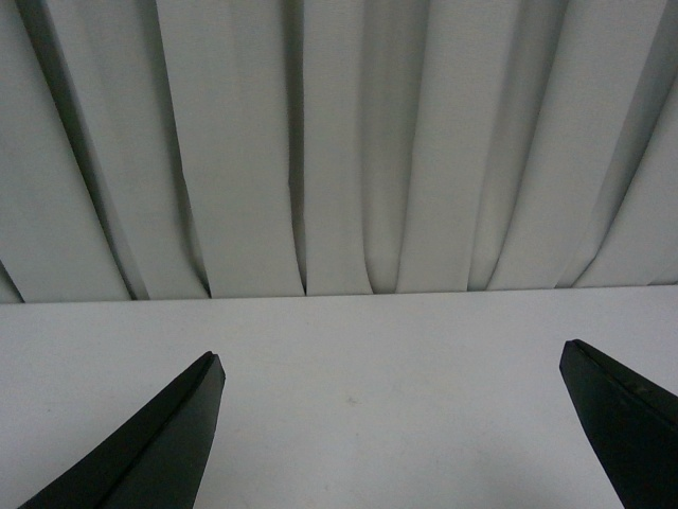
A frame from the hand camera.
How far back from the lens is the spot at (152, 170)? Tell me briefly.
The camera sees the spot at (152, 170) at a depth of 18.1 inches.

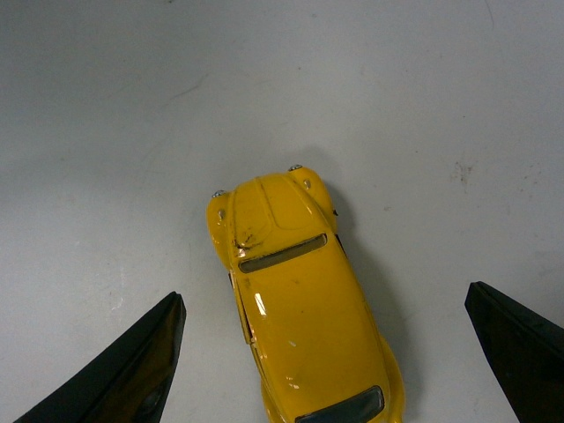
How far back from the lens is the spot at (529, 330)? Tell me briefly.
The camera sees the spot at (529, 330) at a depth of 3.0 inches.

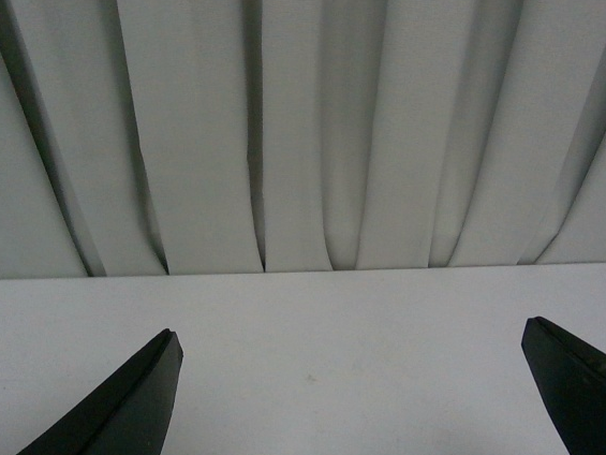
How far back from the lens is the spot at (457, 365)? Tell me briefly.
The camera sees the spot at (457, 365) at a depth of 17.0 inches.

